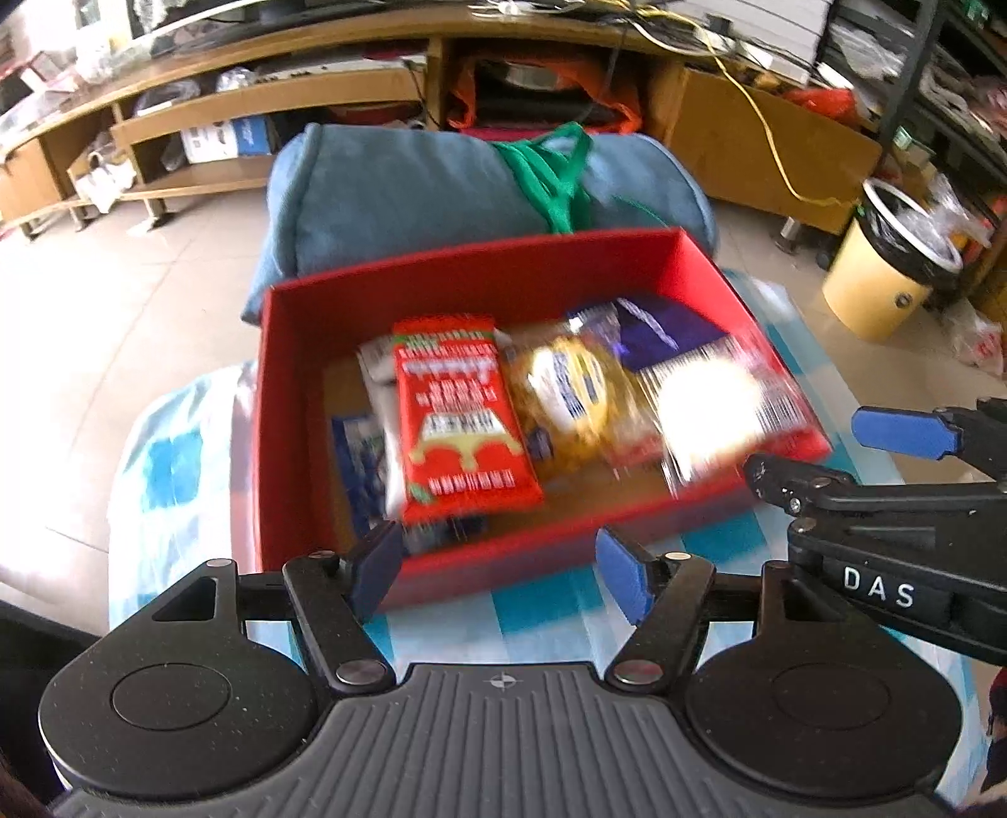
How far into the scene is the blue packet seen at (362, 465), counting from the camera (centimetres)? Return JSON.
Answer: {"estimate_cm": 25.3}
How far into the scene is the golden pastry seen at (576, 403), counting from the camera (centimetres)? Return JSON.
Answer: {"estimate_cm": 24.5}
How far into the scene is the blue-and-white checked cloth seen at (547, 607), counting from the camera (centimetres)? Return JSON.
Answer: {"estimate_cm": 23.0}
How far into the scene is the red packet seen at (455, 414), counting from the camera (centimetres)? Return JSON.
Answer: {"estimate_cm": 22.8}
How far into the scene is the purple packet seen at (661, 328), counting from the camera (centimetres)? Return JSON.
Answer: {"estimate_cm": 28.4}
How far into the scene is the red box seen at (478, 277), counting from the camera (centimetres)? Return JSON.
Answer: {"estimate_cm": 28.5}
